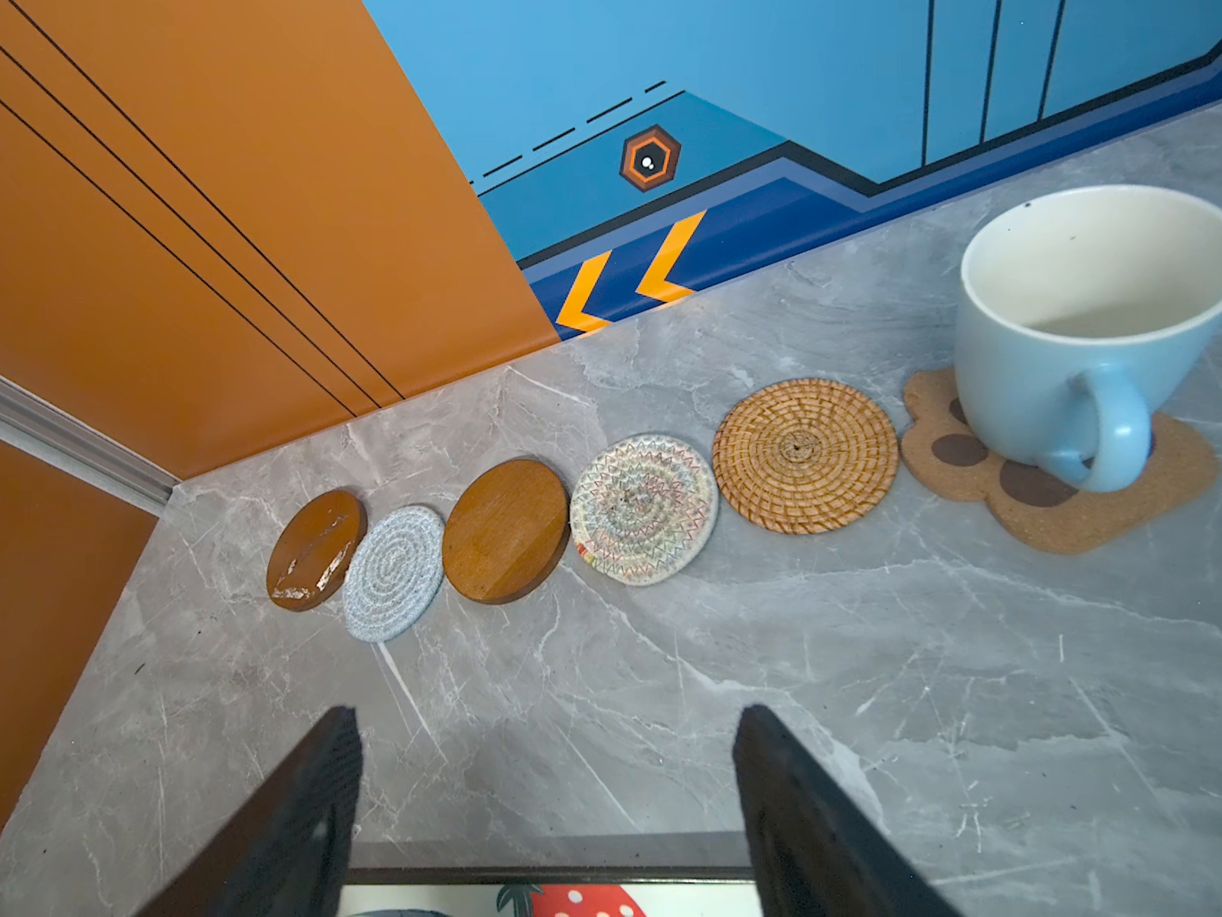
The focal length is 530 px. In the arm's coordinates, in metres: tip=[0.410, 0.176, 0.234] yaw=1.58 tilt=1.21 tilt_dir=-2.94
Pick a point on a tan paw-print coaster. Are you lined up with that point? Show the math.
Tan paw-print coaster: at (1091, 506)
Where the gripper would land if lowered straight down: (764, 833)
Offset right in the image ≈ 0.182 m
Offset up in the image ≈ 0.112 m
Image right, in the arm's axes = (cos(yaw), sin(yaw)) = (cos(1.58), sin(1.58)) = (-0.009, 1.000)
Image up, in the arm's axes = (-sin(yaw), cos(yaw)) = (-1.000, -0.009)
Move = offset right × image right + offset up × image up = 0.182 × (-0.009, 1.000) + 0.112 × (-1.000, -0.009) = (-0.114, 0.181) m
Goal = tip + move = (0.410, 0.176) + (-0.114, 0.181) = (0.296, 0.357) m
Distance to move = √((-0.114)² + 0.181²) = 0.214 m
Lined up (within 0.02 m)? 0.214 ≥ 0.02, so no
